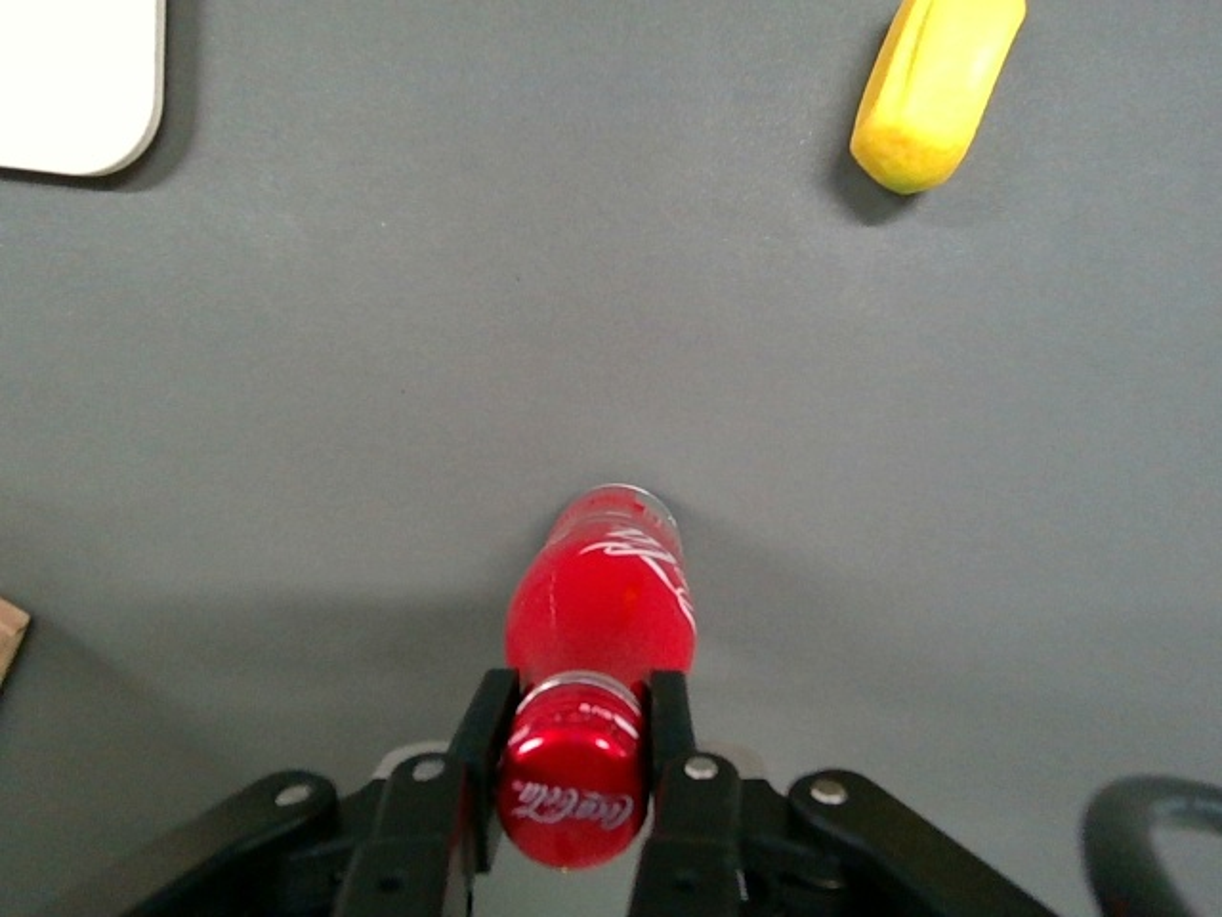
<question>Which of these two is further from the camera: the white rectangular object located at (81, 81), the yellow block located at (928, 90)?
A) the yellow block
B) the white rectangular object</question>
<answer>B)</answer>
